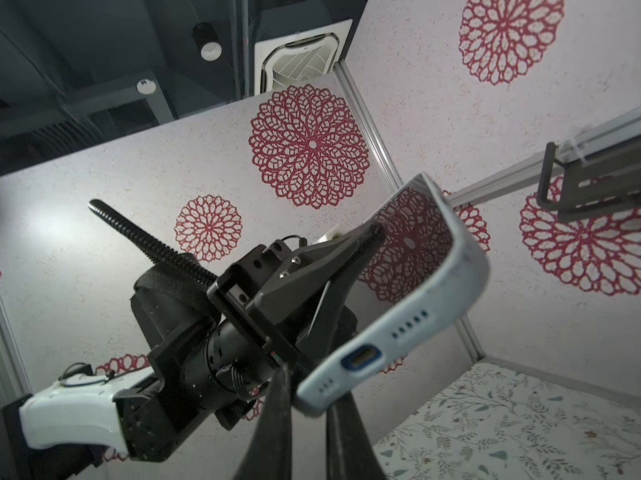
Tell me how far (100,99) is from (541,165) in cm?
298.5

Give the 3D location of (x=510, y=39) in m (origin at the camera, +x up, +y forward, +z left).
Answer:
(0.319, 0.458, -0.322)

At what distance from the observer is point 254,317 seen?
0.539 feet

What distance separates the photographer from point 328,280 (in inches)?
6.24

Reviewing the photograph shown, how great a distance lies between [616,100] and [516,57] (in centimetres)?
15.6

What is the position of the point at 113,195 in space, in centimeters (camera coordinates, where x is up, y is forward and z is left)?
(10.8, 66.8, 53.2)

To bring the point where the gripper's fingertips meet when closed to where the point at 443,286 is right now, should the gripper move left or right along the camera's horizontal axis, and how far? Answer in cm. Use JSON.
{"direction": "right", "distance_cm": 3.3}

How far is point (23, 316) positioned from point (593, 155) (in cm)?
111.8

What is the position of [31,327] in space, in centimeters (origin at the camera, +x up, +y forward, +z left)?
(-18.4, 58.6, 65.1)

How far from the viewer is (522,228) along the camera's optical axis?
57.4cm

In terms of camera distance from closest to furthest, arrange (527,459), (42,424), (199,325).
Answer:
(199,325), (42,424), (527,459)

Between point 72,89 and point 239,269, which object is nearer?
point 239,269

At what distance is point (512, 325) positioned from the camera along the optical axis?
0.69 m

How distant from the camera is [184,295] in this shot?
8.69 inches

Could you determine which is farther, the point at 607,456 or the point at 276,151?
the point at 276,151

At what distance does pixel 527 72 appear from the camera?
0.45m

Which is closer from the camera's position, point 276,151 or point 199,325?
point 199,325

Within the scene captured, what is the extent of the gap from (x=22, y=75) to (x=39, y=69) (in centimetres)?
11.0

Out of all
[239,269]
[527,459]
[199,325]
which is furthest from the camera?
[527,459]

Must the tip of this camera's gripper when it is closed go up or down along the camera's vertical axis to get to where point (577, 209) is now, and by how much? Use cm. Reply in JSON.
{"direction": "up", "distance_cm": 9.0}

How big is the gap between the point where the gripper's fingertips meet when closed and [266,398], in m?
0.02

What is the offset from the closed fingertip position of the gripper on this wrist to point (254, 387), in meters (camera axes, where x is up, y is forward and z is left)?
(-0.053, 0.103, 0.045)

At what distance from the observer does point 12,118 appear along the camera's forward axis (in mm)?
1955

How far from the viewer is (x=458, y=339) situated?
2.756 ft

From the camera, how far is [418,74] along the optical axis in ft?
2.11

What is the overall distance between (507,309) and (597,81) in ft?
1.57

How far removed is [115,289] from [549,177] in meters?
0.89
